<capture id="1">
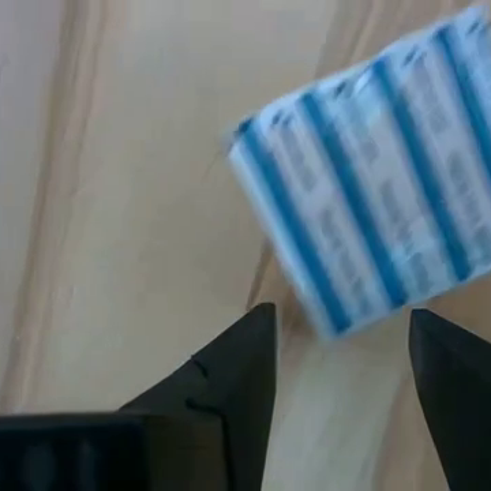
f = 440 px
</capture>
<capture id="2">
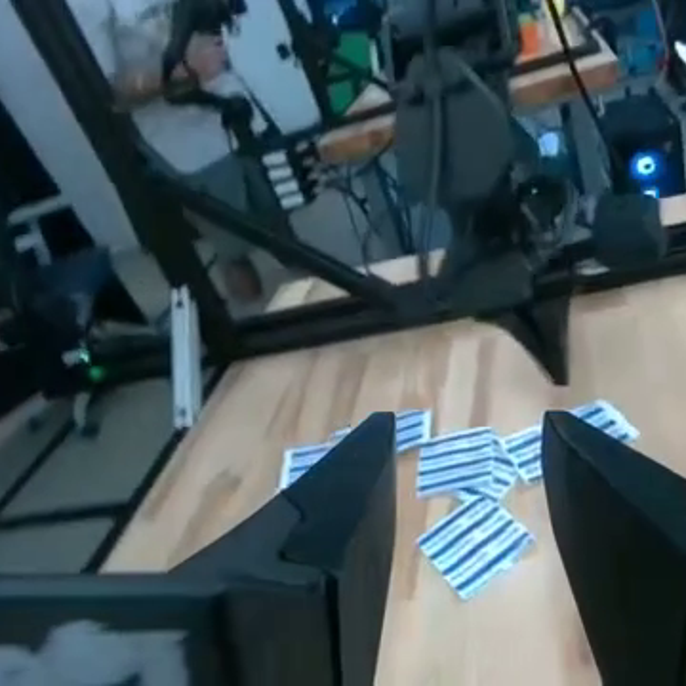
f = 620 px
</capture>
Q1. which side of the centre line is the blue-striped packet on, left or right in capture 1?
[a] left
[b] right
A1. b

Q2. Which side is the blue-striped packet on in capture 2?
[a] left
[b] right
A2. b

